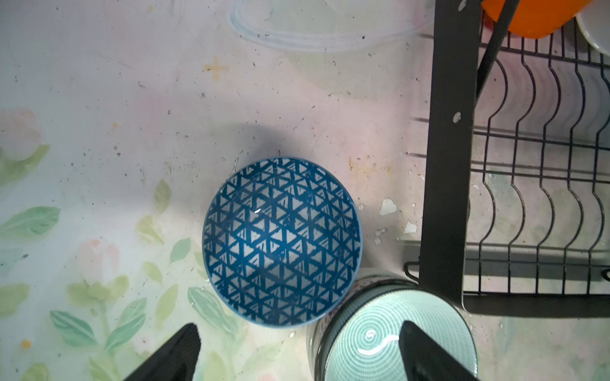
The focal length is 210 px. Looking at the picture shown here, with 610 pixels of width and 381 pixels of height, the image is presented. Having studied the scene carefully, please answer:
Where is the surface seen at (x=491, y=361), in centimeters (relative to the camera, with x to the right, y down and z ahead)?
(23.3, 17.7, 25.6)

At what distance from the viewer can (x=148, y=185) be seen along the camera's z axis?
0.213 metres

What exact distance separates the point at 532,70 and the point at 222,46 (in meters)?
0.361

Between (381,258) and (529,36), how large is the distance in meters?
0.276

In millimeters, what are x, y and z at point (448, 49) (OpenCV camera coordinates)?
(144, -138, 204)

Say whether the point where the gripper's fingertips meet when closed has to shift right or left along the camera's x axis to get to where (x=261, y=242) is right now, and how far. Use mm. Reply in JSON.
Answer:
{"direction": "left", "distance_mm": 34}

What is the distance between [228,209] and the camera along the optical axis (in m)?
0.174

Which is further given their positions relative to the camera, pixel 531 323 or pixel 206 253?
pixel 531 323

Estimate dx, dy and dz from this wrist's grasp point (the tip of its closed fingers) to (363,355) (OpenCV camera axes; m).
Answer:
(0.051, 0.059, 0.070)

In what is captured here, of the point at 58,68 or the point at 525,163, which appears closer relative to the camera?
the point at 58,68

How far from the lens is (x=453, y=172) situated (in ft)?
0.610

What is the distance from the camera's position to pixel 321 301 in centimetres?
15.8

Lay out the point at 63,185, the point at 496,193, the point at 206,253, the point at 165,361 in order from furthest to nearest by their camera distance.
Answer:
the point at 496,193 → the point at 63,185 → the point at 206,253 → the point at 165,361

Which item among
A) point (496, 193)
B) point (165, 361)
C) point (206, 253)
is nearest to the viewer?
point (165, 361)

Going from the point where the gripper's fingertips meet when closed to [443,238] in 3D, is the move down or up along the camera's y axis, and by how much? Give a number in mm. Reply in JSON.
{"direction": "up", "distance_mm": 22}

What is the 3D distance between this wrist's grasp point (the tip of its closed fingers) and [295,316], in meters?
0.064

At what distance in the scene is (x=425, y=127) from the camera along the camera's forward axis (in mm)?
247

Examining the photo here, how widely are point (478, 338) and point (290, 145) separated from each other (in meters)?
0.307

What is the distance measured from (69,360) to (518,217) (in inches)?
19.74

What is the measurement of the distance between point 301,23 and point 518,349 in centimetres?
44.1

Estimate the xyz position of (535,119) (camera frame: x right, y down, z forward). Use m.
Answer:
(0.286, -0.096, 0.257)

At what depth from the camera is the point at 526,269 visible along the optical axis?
25.8 centimetres

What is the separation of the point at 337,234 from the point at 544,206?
0.278 m

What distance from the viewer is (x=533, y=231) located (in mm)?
258

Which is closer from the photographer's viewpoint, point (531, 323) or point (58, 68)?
point (58, 68)

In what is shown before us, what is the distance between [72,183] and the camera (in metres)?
0.205

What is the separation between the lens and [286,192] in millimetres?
197
